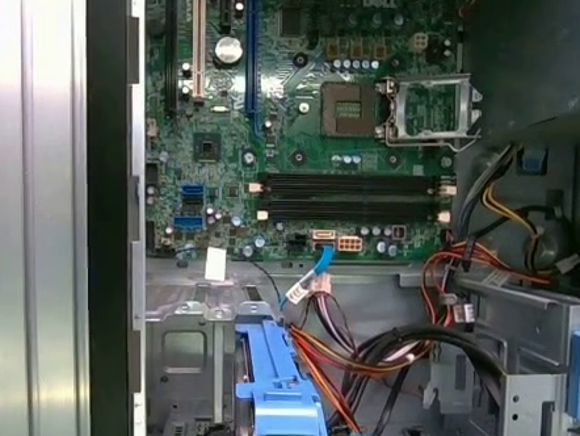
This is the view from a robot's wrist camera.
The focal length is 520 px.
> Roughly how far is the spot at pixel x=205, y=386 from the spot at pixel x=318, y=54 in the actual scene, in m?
Estimated: 0.280 metres.
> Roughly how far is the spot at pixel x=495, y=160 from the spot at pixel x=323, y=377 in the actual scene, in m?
Estimated: 0.215 metres.
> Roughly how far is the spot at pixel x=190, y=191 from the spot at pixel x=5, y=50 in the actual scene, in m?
Estimated: 0.185 metres.
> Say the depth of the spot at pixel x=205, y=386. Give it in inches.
That's 16.4 inches.
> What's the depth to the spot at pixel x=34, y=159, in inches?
Somewhere near 15.8 inches.
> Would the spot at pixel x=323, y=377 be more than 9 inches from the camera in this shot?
yes
